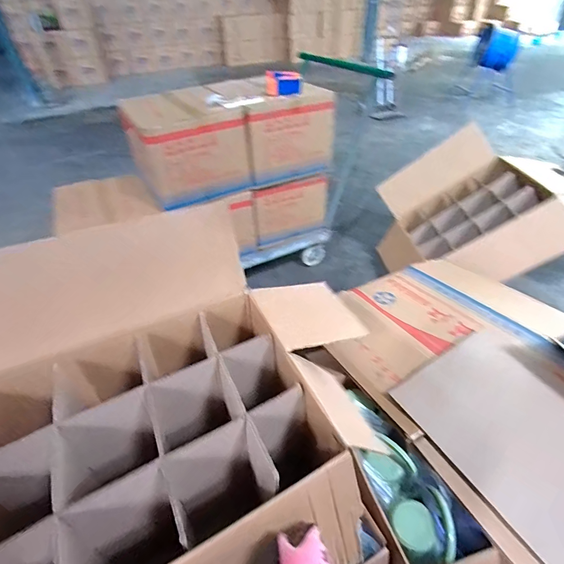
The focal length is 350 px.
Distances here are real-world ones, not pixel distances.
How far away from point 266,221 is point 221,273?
3.528 ft

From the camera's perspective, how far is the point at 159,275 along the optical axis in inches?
29.07

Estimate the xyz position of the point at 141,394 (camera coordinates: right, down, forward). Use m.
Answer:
(-0.257, 0.205, 0.647)

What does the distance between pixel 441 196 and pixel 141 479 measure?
75.08 inches

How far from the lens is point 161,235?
2.312ft

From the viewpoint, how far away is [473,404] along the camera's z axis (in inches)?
37.60

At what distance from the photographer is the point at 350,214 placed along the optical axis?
100.98 inches

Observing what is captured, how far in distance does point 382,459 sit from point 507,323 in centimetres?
62.0

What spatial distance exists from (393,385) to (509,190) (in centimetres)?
124.6

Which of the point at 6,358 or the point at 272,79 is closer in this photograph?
the point at 6,358

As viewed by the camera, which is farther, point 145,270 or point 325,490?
point 145,270

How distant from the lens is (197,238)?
77.4 cm

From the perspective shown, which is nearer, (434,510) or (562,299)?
(434,510)

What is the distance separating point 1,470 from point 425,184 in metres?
2.00

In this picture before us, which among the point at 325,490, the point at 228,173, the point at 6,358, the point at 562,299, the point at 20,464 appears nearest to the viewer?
the point at 325,490

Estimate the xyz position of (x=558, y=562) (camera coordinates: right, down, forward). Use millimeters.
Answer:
(573, 582, 732)

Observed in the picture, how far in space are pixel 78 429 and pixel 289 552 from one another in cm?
41.6

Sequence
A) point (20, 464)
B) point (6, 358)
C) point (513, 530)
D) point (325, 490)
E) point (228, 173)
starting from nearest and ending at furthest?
1. point (325, 490)
2. point (20, 464)
3. point (6, 358)
4. point (513, 530)
5. point (228, 173)

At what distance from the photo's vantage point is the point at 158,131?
1346mm

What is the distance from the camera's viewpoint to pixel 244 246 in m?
1.86

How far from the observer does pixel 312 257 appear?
2126 mm

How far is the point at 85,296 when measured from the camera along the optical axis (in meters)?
0.67

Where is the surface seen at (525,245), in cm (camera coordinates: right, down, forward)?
(105.9, -15.8, 153.5)
